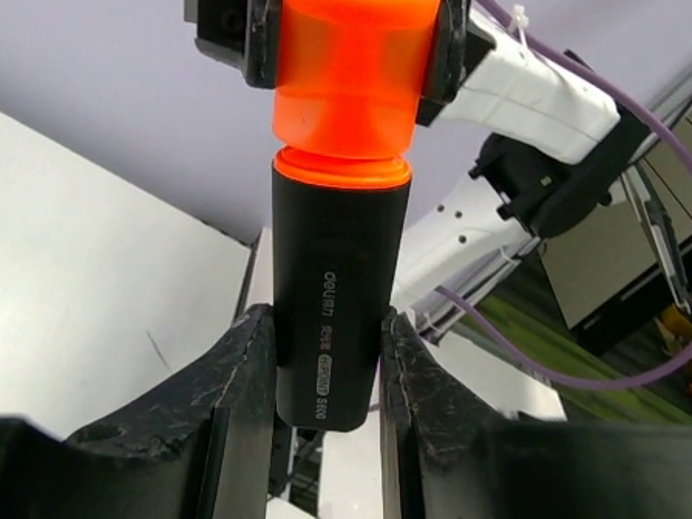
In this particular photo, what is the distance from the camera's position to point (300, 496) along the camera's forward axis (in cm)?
61.5

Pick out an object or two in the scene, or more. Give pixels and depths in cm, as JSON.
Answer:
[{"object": "marker", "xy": [335, 298], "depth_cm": 13.1}, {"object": "orange cap", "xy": [346, 44], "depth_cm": 10.1}]

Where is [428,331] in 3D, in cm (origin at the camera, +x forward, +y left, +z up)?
(92.4, -12.6, -10.9)

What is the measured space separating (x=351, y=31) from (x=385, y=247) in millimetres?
45

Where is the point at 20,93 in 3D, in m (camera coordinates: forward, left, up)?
(0.754, 0.405, 0.207)

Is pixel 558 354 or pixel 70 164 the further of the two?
pixel 558 354

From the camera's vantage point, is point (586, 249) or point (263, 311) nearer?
point (263, 311)

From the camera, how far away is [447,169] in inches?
30.89

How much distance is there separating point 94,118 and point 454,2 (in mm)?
758

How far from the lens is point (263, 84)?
0.348 ft

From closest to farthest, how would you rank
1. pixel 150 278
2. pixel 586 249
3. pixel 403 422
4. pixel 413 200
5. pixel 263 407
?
pixel 403 422
pixel 263 407
pixel 150 278
pixel 413 200
pixel 586 249

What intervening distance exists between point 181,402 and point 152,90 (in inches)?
28.92

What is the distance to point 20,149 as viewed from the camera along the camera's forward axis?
699 mm

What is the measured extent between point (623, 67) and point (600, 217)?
3.137 m

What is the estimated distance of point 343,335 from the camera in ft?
0.447

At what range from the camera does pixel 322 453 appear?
2.189ft

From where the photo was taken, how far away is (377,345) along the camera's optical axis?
143 millimetres

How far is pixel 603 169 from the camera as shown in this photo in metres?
0.459
